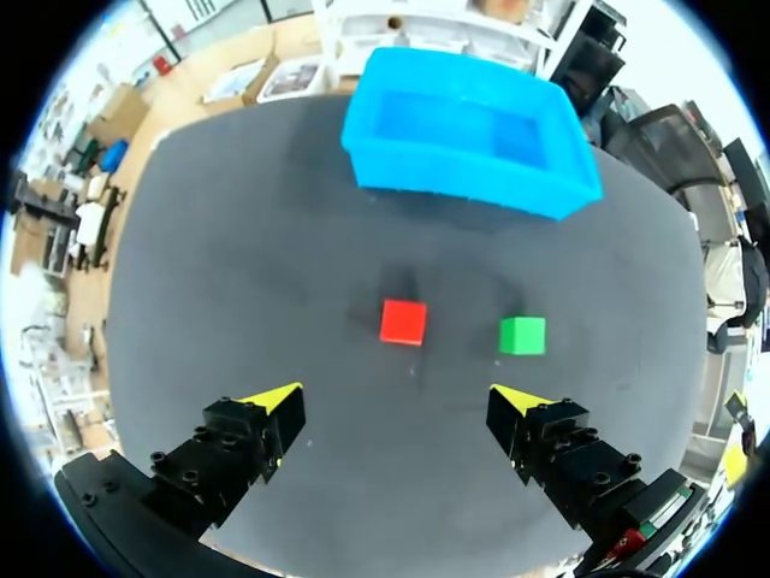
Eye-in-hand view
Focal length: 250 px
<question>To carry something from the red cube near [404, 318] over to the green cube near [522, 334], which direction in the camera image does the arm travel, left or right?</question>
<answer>right</answer>
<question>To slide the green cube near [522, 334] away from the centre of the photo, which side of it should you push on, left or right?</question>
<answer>left</answer>
